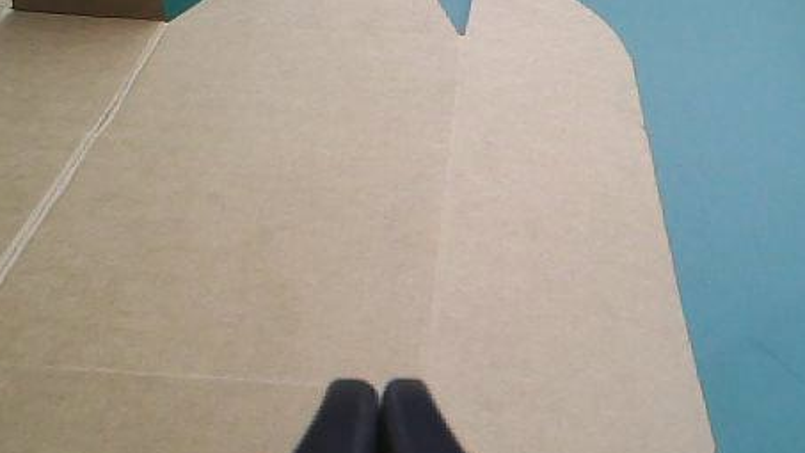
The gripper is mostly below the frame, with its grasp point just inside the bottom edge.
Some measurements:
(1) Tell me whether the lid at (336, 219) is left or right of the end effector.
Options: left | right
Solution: left
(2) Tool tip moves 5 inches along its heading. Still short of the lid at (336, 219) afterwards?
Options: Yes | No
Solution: Yes
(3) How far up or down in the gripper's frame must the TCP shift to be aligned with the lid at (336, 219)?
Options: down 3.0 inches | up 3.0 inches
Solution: down 3.0 inches
